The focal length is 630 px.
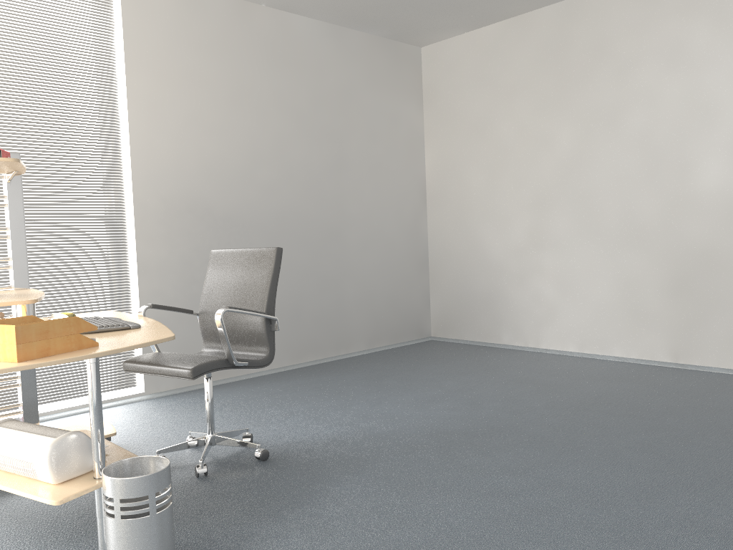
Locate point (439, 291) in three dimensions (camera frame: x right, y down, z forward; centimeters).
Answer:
(75, 17, 650)

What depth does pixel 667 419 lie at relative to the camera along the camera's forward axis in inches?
139

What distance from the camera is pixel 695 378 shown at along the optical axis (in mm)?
4452

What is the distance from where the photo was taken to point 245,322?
3.25 m

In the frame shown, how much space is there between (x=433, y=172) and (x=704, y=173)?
258cm

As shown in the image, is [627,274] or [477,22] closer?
[627,274]

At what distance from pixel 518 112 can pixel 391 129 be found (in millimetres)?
1220

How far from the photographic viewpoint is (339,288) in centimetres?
574

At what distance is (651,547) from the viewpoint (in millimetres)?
2124

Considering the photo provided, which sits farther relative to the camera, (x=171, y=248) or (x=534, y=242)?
(x=534, y=242)

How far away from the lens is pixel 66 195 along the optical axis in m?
4.19

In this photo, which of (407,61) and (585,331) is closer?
(585,331)

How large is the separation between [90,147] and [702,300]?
448cm

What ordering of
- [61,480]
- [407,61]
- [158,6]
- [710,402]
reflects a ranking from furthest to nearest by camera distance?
[407,61] → [158,6] → [710,402] → [61,480]

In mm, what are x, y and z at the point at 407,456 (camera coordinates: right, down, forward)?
(201, 887, 3103)

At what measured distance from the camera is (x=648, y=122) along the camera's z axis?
16.0 ft

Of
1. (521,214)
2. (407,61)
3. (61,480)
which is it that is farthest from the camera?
(407,61)

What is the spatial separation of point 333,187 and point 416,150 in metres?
1.19

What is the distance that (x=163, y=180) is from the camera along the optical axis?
4576 mm

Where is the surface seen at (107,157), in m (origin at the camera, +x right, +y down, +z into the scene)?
(-1.78, -0.81, 4.37)

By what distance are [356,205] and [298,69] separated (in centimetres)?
130

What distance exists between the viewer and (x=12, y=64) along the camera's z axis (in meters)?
3.96

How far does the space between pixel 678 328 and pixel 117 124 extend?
4.36m
